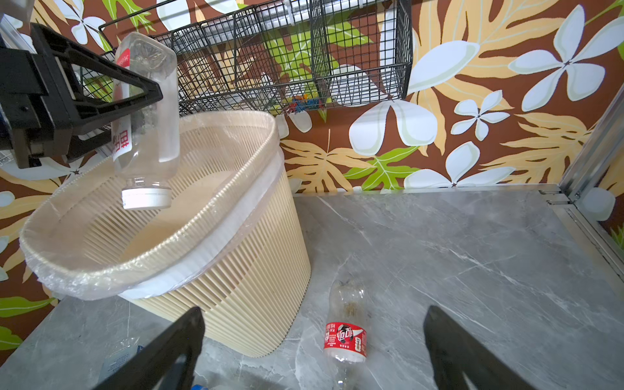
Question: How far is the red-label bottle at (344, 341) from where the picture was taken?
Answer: around 30.3 centimeters

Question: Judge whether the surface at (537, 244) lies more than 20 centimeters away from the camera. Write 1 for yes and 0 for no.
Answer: 1

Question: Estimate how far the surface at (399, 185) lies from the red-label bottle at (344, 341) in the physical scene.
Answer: around 39.2 centimeters

